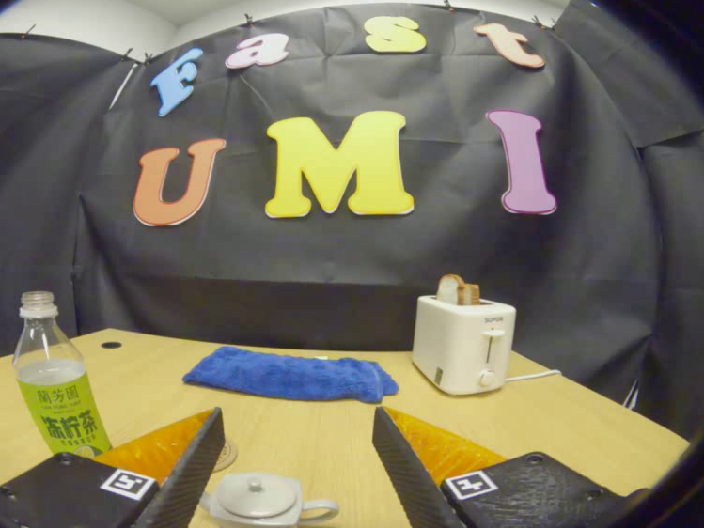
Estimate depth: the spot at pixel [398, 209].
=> 27.1 inches.
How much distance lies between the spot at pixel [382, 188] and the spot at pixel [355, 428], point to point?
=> 22.1 inches.
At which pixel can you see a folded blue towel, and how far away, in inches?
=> [289, 373], 20.0 inches
